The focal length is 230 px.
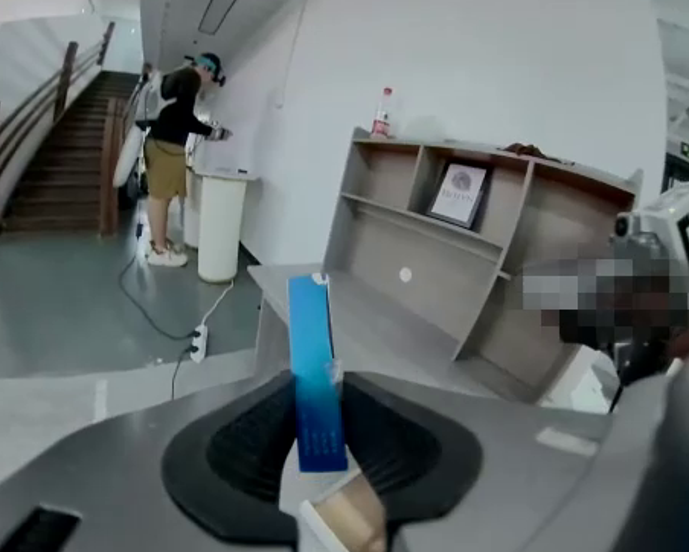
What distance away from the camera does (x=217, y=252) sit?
4.619ft

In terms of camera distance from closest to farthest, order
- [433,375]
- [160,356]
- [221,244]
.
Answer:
[433,375]
[160,356]
[221,244]

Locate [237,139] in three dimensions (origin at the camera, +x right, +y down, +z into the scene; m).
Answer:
(-1.115, -1.460, 2.036)

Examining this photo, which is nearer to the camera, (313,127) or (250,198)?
(313,127)

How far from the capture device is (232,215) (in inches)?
54.54

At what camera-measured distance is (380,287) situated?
0.963 metres

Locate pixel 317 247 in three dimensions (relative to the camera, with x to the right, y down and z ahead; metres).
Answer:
(-0.144, -0.154, 1.244)

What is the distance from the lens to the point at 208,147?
2952 mm

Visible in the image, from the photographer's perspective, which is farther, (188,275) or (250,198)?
(250,198)

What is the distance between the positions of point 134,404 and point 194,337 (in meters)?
0.392

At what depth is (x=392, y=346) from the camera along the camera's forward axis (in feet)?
2.075

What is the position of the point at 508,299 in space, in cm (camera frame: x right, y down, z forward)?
(48.8, 7.5, 62.8)

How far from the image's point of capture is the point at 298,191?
132.6 cm

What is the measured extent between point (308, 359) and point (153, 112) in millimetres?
1851

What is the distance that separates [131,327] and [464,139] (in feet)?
5.316

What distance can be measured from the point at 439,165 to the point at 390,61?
560 millimetres

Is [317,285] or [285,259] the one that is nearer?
[317,285]

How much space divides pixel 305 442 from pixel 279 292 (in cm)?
67.6

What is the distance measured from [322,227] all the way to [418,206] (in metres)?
0.593

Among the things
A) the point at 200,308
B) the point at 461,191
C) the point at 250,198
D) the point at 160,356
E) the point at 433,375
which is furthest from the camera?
the point at 250,198

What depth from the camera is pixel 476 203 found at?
630mm

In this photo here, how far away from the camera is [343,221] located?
0.966m

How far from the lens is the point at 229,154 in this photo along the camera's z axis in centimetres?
220.7
